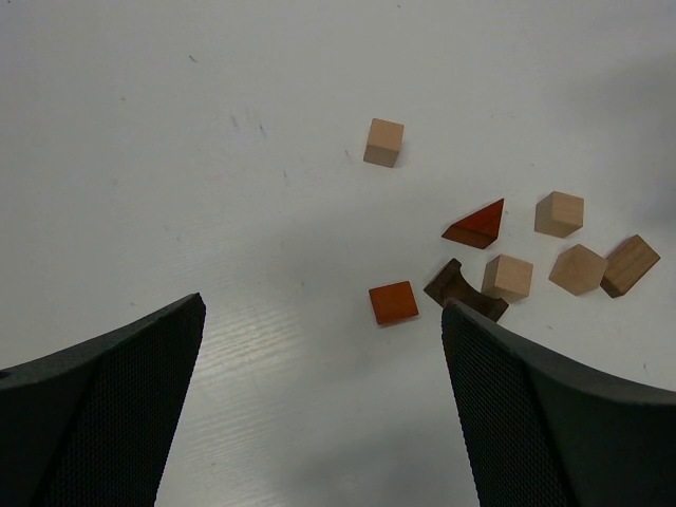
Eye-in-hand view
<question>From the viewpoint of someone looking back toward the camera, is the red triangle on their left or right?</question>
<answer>left</answer>
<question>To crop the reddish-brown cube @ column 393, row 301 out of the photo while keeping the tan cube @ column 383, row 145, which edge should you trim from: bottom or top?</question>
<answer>bottom</answer>
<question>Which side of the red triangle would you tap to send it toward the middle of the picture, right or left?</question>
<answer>right</answer>
